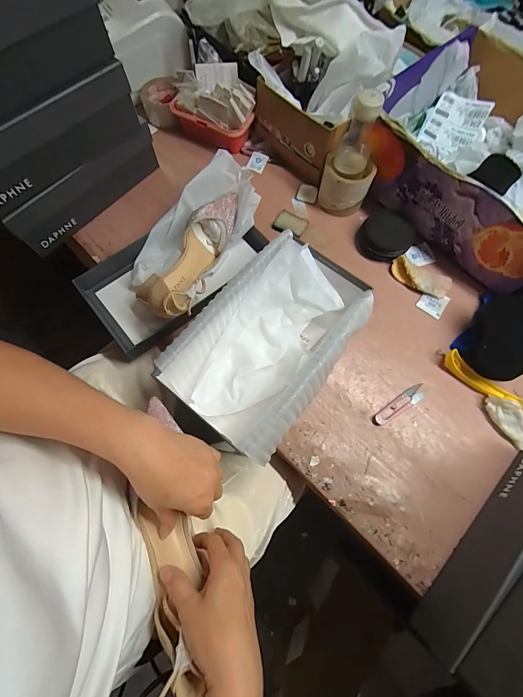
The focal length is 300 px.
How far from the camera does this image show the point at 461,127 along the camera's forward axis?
1.999ft

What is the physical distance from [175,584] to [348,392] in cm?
33.5

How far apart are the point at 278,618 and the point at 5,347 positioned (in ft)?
3.70

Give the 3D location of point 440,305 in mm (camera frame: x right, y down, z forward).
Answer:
(318, -76, 531)

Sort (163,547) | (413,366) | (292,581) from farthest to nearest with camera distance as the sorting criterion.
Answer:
(292,581) > (413,366) > (163,547)

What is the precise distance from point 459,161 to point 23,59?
676 mm

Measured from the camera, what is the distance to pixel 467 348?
497 mm

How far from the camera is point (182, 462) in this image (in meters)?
0.29

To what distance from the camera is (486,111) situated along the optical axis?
0.59m

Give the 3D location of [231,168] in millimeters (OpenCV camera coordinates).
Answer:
(-53, -315, 523)

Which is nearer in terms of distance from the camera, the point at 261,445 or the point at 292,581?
the point at 261,445

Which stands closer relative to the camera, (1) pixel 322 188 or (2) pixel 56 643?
(2) pixel 56 643

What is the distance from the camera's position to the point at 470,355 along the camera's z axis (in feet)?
1.61

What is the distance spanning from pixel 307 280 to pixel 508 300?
1.136 feet

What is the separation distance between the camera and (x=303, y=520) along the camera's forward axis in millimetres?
1045

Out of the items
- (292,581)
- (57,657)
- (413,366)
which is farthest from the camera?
(292,581)

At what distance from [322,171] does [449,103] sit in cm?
31.7

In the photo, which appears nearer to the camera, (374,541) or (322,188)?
(374,541)

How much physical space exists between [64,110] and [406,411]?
0.67 meters

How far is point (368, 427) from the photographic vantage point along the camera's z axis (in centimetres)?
46.5

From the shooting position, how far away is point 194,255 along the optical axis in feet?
1.68

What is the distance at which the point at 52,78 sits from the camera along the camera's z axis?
418 millimetres

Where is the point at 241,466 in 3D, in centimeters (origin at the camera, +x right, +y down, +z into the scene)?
(-3.2, 18.9, 47.7)
